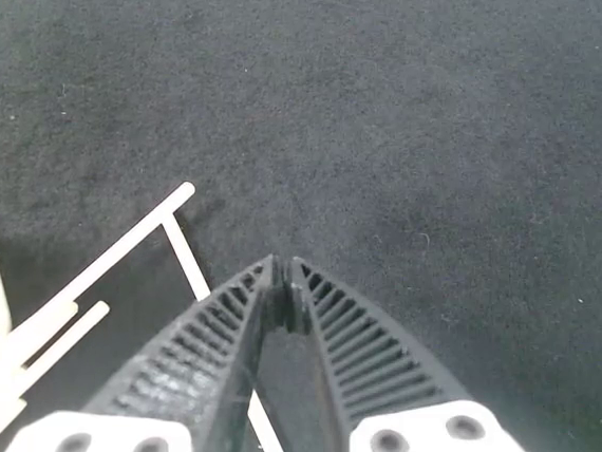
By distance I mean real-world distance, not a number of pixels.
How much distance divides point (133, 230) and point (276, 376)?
87 millimetres

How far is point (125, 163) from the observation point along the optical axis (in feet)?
0.72

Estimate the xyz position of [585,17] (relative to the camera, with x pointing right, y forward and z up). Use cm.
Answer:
(12.1, 20.0, 8.9)

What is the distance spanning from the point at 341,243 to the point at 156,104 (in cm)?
11.1

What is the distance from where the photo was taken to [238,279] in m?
0.12

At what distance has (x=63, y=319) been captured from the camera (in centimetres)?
20.0

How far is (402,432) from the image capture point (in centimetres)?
7.8

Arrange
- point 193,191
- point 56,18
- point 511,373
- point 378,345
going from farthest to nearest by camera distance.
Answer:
point 56,18
point 193,191
point 511,373
point 378,345

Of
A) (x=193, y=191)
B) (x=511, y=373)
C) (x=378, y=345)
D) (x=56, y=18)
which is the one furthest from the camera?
(x=56, y=18)

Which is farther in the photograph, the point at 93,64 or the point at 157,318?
the point at 93,64

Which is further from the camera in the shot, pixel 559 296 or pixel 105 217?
pixel 105 217

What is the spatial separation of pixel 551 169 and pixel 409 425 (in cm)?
14.4

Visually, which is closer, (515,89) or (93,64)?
(515,89)

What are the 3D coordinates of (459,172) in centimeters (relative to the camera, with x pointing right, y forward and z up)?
(6.4, 19.2, 2.1)

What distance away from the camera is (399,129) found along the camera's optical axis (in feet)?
0.66

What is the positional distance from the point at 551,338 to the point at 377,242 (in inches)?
2.74

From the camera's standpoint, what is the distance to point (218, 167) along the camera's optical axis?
0.690 ft

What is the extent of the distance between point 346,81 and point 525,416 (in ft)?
0.49

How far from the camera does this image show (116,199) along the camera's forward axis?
214 millimetres

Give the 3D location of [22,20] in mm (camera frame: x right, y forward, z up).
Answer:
(-148, 254, 109)

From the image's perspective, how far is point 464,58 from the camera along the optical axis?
0.672 ft

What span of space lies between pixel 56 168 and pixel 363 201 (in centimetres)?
14.3

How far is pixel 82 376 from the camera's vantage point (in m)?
0.19
